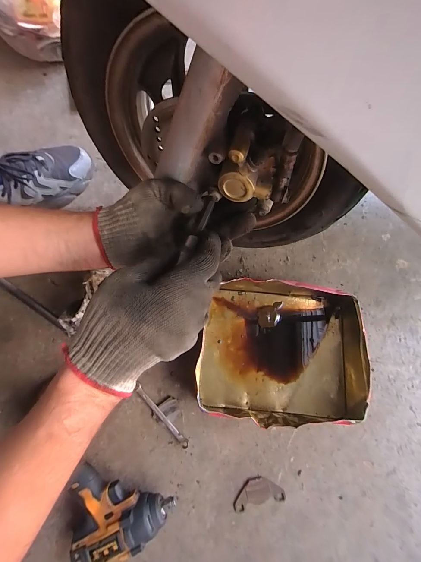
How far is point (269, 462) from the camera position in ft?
1.367

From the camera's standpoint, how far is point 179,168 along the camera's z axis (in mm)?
250

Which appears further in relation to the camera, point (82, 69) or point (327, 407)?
point (327, 407)

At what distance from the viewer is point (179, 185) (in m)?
0.252

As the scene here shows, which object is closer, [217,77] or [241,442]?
[217,77]

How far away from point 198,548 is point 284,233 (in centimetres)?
51.5

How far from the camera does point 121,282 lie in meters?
0.191

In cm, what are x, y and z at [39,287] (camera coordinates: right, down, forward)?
(-33.6, 1.2, 47.9)

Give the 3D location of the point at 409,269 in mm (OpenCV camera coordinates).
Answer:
(398, -22, 490)

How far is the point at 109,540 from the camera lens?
34.2 centimetres

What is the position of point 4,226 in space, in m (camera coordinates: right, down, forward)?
(-0.198, -0.052, 0.235)

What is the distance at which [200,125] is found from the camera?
0.201 m

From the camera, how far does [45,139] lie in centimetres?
55.1

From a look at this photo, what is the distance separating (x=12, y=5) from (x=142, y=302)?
2.513 feet

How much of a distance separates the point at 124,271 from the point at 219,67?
156 millimetres

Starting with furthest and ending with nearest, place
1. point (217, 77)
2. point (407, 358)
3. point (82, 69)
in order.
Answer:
point (407, 358)
point (82, 69)
point (217, 77)

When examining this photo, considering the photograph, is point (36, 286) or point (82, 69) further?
point (36, 286)

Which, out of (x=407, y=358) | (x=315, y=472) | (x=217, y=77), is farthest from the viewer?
(x=407, y=358)

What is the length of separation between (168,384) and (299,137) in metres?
0.415

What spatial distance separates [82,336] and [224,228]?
0.543 feet

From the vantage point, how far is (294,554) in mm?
402

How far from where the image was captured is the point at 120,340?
0.183 metres

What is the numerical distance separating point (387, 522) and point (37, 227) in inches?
26.19
